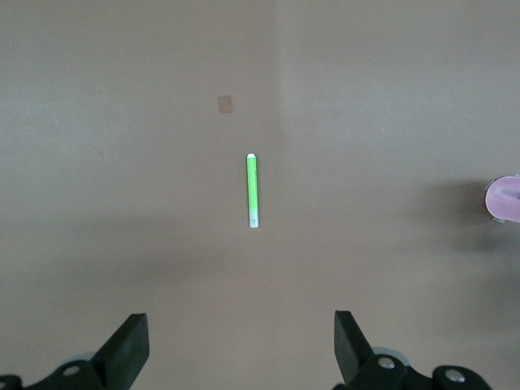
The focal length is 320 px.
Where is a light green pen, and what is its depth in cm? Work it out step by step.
Location: (253, 191)
Edges: (251, 153), (254, 227)
Apparent size = √((254 − 251)² + (227 − 153)²) = 74 px
Physical size ≈ 13.4 cm
Distance from the camera = focal length × physical size ÷ apparent size = 320 × 13.4 ÷ 74 = 57.9 cm
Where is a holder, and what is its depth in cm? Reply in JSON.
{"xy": [504, 197], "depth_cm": 55.8}
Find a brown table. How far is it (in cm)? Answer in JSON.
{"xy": [225, 104], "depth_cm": 55.4}
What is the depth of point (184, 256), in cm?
58.3
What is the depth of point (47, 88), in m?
0.539
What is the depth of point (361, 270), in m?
0.599
